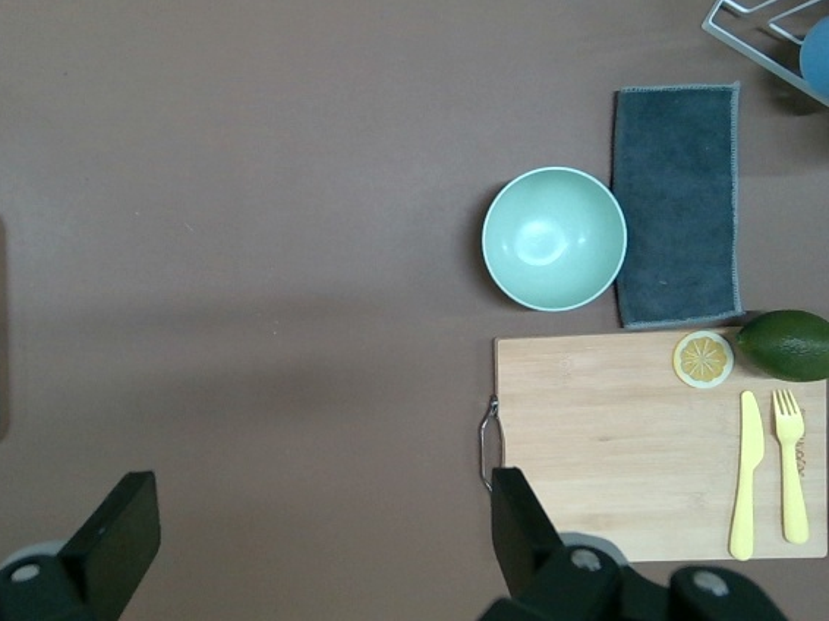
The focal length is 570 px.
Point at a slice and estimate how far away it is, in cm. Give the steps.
Position in the image: (703, 358)
Endpoints: (673, 359), (733, 359)
Apparent size = 733 - 673 = 60 px
Real size ~ 5.9 cm
Depth = focal length * real size / apparent size = 570 * 5.9 / 60 = 56.0 cm
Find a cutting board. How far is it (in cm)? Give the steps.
Position in the image: (626, 451)
Endpoints: (659, 331), (664, 560)
Apparent size = sqrt((664 - 659)**2 + (560 - 331)**2) = 229 px
Real size ~ 23.4 cm
Depth = focal length * real size / apparent size = 570 * 23.4 / 229 = 58.2 cm
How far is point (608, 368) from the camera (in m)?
0.57
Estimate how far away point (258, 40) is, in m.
0.57
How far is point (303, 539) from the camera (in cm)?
59.5
